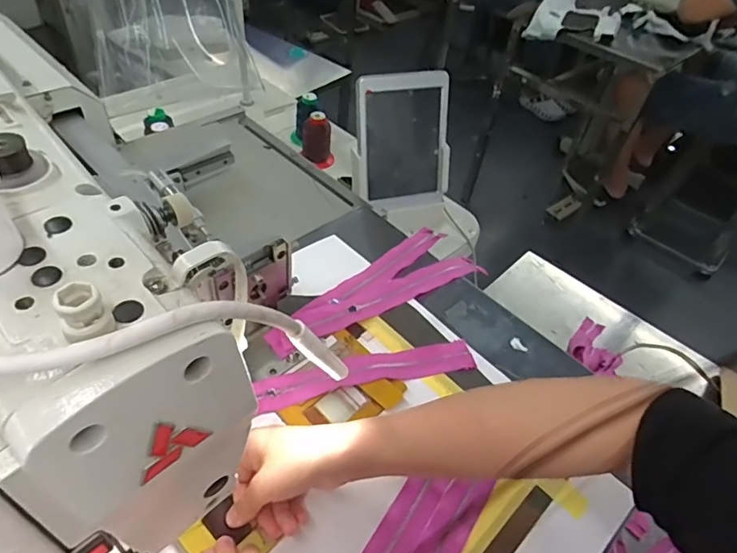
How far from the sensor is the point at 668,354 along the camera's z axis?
3.005ft

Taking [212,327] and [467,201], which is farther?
[467,201]

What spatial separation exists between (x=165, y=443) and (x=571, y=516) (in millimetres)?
367

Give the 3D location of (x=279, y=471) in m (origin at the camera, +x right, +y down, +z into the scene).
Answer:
(-0.064, 0.140, 0.366)

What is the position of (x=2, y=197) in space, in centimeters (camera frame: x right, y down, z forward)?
(-19.2, -4.2, 26.7)

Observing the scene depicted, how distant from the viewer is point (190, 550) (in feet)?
1.279

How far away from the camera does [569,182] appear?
2.343 meters

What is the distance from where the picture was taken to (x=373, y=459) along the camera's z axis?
36.2 cm

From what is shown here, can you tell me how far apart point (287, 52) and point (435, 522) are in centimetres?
194.8

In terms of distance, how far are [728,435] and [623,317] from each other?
0.718 meters

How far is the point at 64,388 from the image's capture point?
0.203 m

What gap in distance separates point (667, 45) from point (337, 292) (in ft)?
5.729

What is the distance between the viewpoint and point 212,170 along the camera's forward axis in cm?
67.2

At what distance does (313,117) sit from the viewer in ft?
3.084

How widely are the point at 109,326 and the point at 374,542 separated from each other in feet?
0.961

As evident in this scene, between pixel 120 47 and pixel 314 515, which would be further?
pixel 120 47

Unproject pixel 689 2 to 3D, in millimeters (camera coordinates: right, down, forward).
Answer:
(1251, -1067, 1992)

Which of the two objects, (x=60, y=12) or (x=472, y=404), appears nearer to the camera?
(x=472, y=404)

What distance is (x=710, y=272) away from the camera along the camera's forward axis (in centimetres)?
197.5

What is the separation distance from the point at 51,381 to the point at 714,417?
361 millimetres

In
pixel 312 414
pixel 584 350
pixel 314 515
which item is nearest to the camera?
pixel 314 515

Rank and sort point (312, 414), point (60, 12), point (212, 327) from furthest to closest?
point (60, 12) → point (312, 414) → point (212, 327)

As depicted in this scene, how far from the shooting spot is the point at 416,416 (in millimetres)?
363
